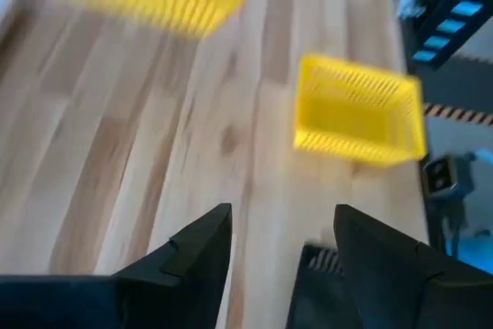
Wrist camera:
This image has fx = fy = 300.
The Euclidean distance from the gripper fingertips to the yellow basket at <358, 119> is 33.4 cm.
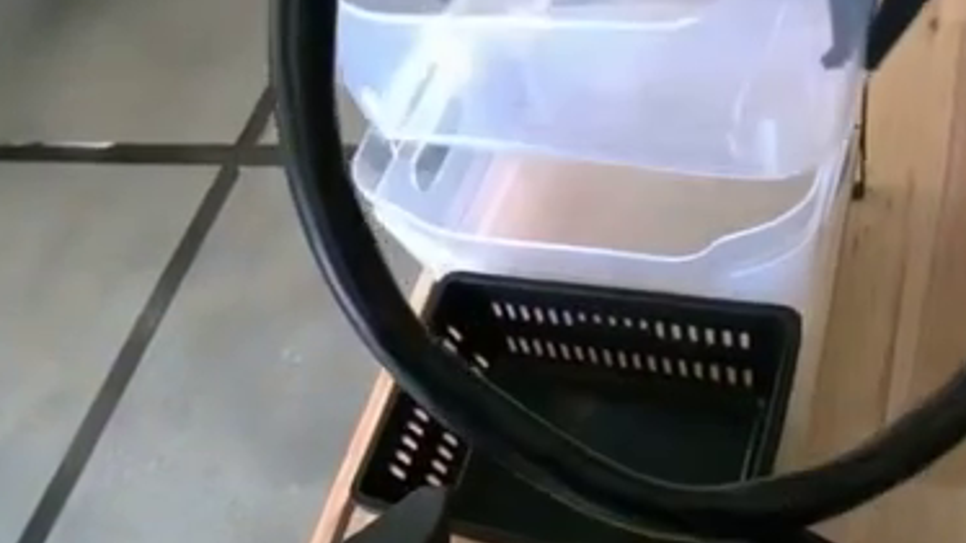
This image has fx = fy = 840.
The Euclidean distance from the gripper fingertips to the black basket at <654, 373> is 31.3 cm.
